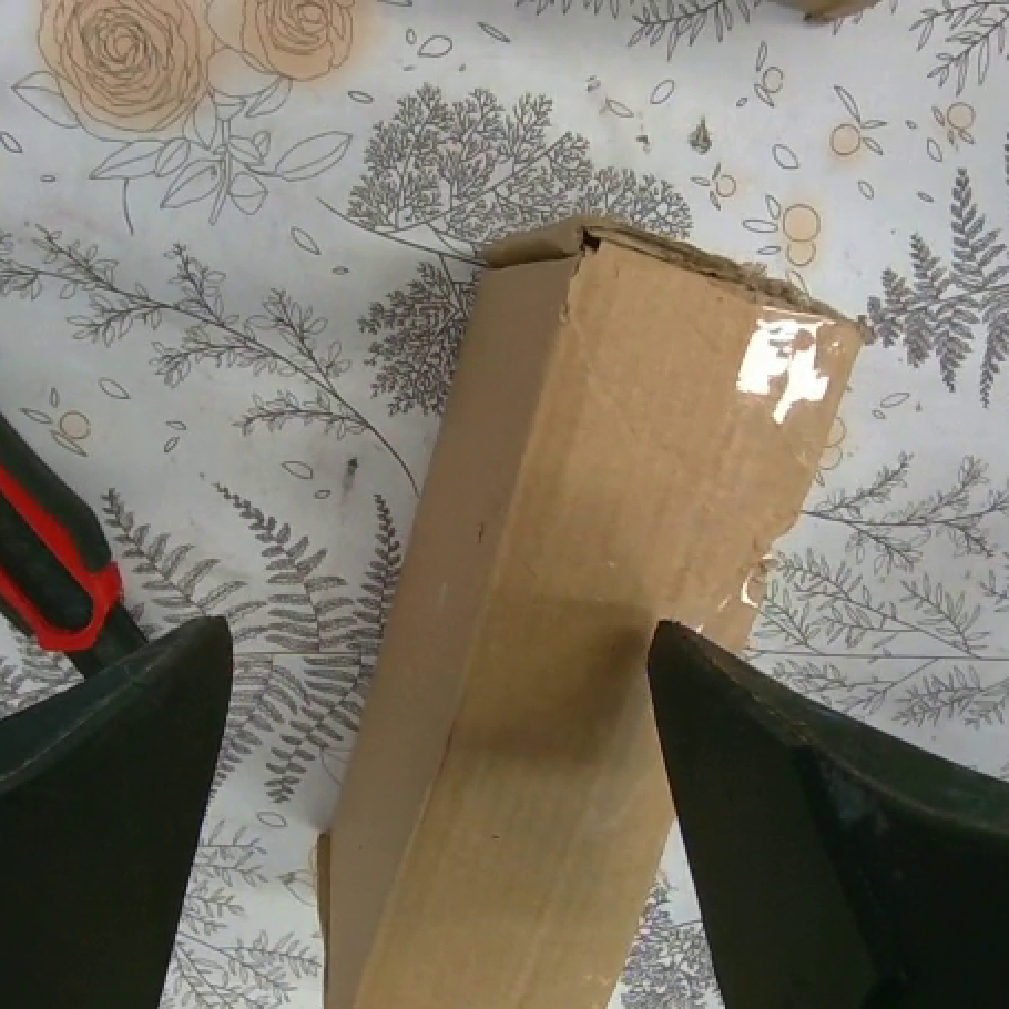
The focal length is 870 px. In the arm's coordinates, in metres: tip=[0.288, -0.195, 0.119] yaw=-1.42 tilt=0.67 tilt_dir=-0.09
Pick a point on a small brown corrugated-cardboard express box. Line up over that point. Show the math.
Small brown corrugated-cardboard express box: at (646, 398)
Spot straight below the gripper: (380, 523)
Offset right in the image ≈ 0.036 m
Offset up in the image ≈ 0.042 m
Image right, in the arm's axes = (cos(yaw), sin(yaw)) = (cos(-1.42), sin(-1.42)) = (0.150, -0.989)
Image up, in the arm's axes = (-sin(yaw), cos(yaw)) = (0.989, 0.150)
Move = offset right × image right + offset up × image up = 0.036 × (0.150, -0.989) + 0.042 × (0.989, 0.150) = (0.047, -0.029) m
Goal = tip + move = (0.288, -0.195) + (0.047, -0.029) = (0.335, -0.224) m
Distance to move = √(0.047² + (-0.029)²) = 0.055 m
Lined up to begin with (within 0.02 m)? 0.055 ≥ 0.02, so no
